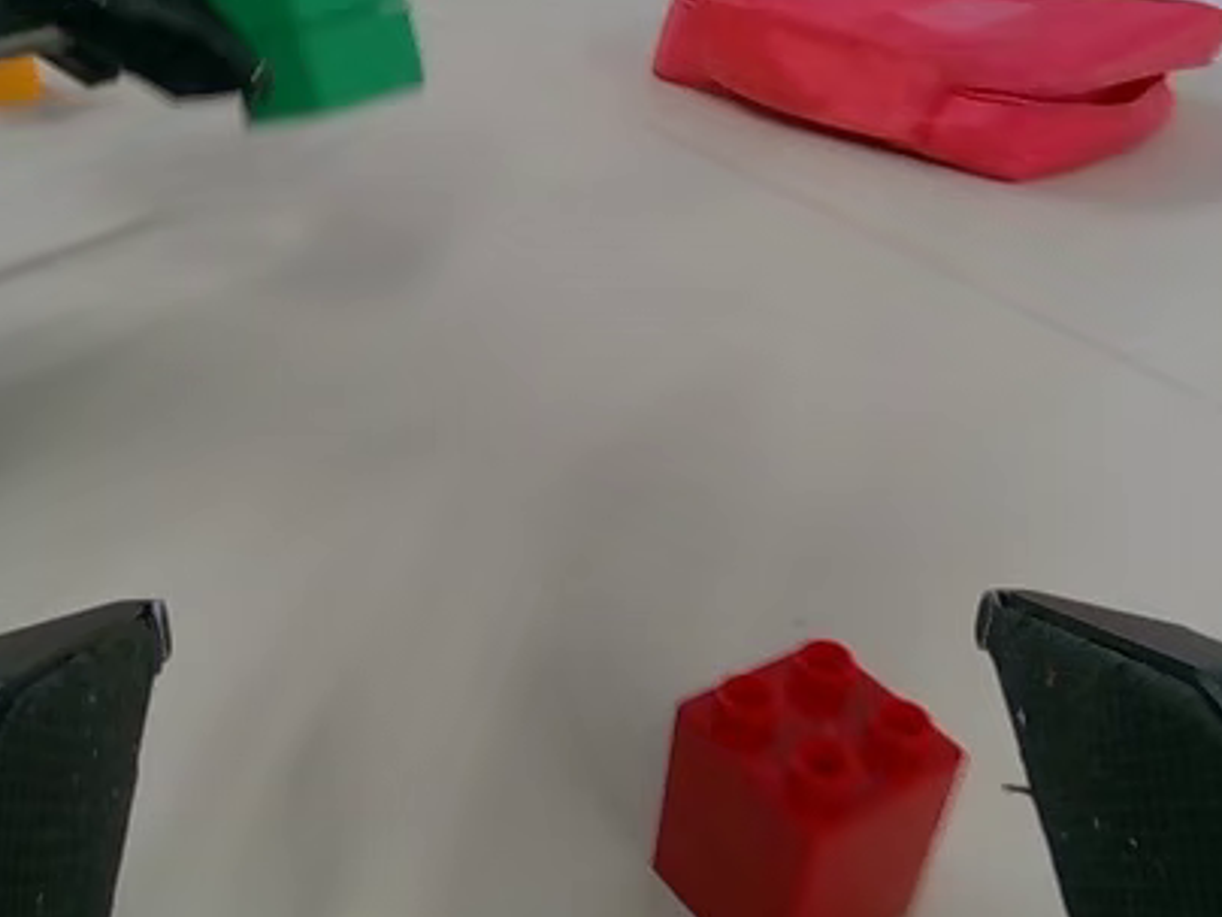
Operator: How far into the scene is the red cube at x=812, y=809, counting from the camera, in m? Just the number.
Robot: 0.161
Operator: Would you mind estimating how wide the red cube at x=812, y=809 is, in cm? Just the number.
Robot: 4.6
